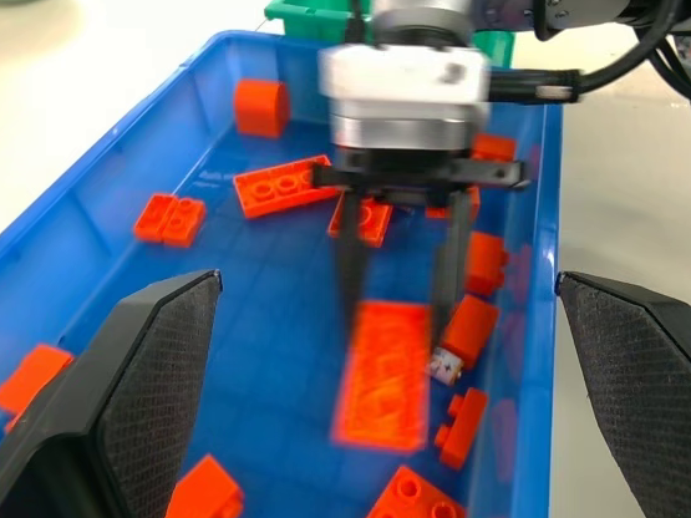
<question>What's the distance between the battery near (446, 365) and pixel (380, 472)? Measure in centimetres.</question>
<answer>Approximately 5.4 centimetres.</answer>
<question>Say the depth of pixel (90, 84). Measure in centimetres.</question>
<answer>Somewhere near 40.9 centimetres.</answer>
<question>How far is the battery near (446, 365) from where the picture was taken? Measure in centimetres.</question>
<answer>Somewhere near 21.9 centimetres.</answer>
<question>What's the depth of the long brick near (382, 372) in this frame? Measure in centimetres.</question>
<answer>About 21.9 centimetres.</answer>
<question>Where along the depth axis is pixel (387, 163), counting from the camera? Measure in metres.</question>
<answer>The camera is 0.204 metres from pixel (387, 163).</answer>
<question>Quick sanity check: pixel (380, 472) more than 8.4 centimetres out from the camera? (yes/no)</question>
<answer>Yes</answer>
